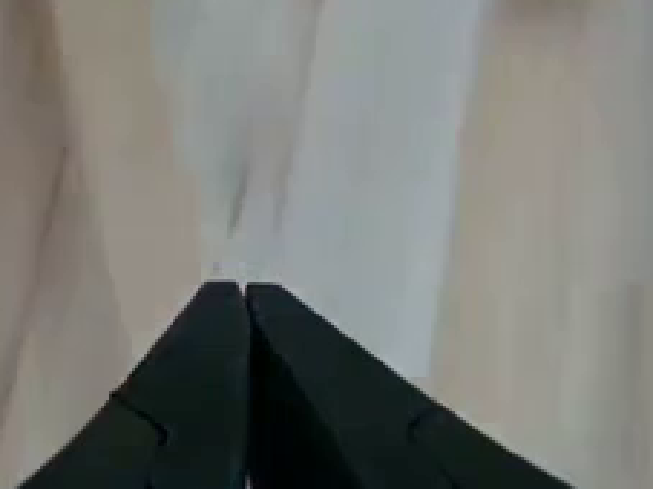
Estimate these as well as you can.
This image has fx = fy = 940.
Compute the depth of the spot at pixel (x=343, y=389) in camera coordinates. Roughly 8 cm
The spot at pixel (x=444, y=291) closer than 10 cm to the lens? Nope
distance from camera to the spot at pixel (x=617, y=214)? Roughly 27 cm
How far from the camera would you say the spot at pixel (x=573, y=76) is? Roughly 27 cm
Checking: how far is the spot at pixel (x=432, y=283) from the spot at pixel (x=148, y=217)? Roughly 7 cm
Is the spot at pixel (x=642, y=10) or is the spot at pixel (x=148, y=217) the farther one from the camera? The spot at pixel (x=642, y=10)
